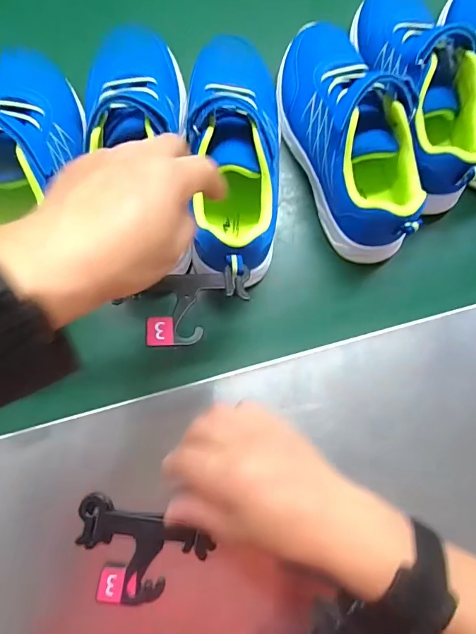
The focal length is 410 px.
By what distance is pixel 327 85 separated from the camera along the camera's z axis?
0.38 metres

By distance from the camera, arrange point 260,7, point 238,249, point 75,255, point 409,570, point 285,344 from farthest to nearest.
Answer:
point 260,7, point 285,344, point 238,249, point 409,570, point 75,255

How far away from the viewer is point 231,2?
0.83 meters

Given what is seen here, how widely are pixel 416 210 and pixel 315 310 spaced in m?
0.13

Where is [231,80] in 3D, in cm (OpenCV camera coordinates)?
(-0.6, -22.6, 39.3)

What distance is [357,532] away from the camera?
0.782 feet

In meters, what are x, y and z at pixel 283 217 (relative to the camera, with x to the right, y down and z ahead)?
(0.046, -0.100, 0.412)

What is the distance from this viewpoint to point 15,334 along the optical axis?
0.530 feet

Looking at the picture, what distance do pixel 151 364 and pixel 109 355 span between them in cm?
4.1

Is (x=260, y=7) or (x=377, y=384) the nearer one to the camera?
(x=377, y=384)

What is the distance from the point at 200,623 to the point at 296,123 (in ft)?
1.48

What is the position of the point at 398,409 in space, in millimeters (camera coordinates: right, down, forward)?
(143, 83, 366)

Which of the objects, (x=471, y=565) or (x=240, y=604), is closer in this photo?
(x=471, y=565)

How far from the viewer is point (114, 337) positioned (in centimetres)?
38.9

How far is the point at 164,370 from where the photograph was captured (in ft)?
1.31

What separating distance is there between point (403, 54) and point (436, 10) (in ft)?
0.52

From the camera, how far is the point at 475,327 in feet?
1.27

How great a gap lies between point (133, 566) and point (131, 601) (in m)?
0.02

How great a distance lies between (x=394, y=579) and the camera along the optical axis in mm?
230

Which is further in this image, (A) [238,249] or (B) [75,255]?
(A) [238,249]

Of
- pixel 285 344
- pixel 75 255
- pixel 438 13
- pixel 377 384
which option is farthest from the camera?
pixel 438 13

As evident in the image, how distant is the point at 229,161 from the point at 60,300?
0.22 m

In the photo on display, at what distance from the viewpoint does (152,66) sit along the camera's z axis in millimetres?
368
